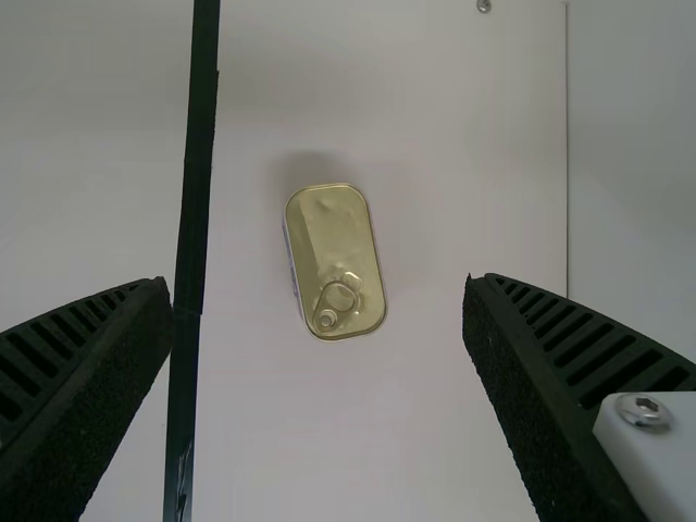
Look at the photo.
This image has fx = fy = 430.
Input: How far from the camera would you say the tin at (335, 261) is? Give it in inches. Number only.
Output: 10.8
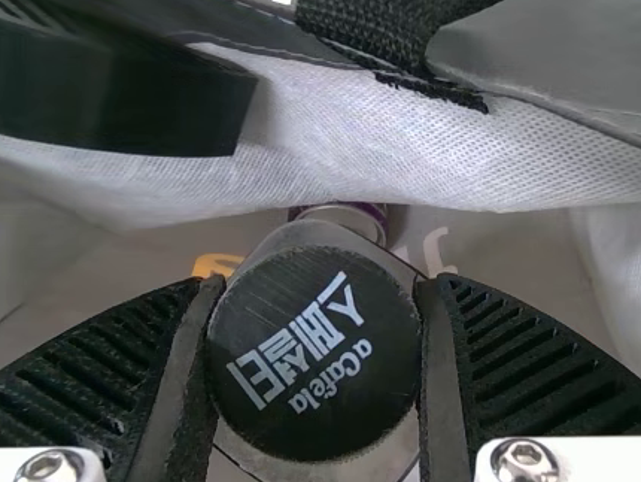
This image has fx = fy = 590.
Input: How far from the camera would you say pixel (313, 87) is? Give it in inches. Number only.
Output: 5.8
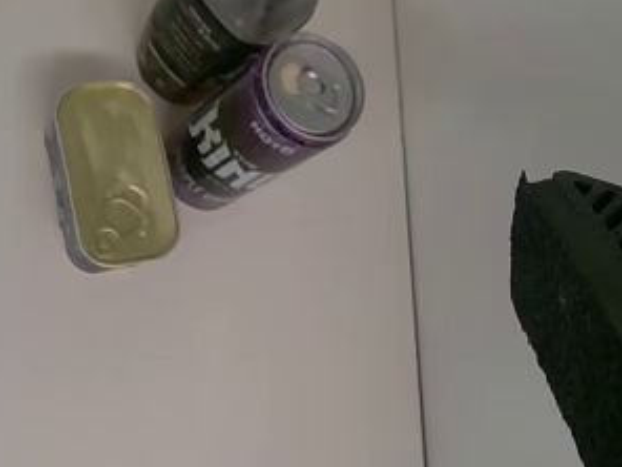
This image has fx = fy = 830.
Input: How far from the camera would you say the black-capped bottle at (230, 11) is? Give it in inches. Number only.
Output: 15.9
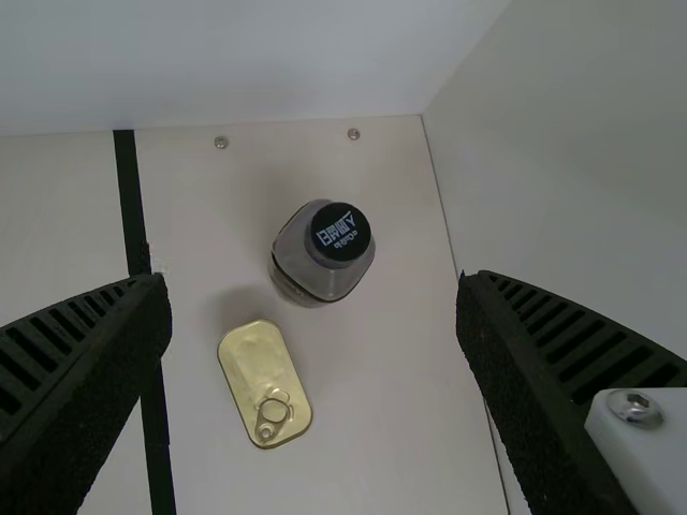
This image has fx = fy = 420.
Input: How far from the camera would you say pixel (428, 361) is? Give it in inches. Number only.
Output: 16.8
